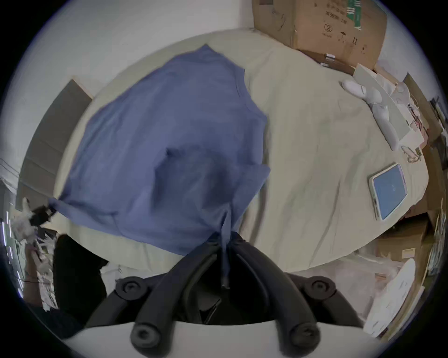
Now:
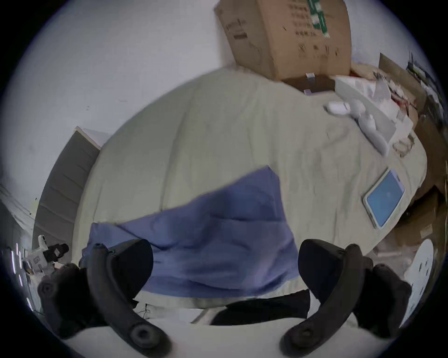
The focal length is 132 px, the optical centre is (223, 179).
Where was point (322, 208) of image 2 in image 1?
[324, 172]
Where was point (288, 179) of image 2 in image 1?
[288, 129]
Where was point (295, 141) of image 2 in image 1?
[302, 97]
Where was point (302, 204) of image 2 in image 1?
[302, 160]
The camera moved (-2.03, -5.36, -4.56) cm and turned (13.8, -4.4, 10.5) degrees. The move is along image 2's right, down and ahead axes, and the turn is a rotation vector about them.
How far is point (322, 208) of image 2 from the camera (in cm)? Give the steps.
In image 1: (324, 172)
Lens distortion: too large to triangulate
Depth by eye ≈ 18.8 cm
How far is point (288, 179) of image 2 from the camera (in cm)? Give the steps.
In image 1: (288, 129)
Lens distortion: too large to triangulate
Depth by eye ≈ 23.9 cm
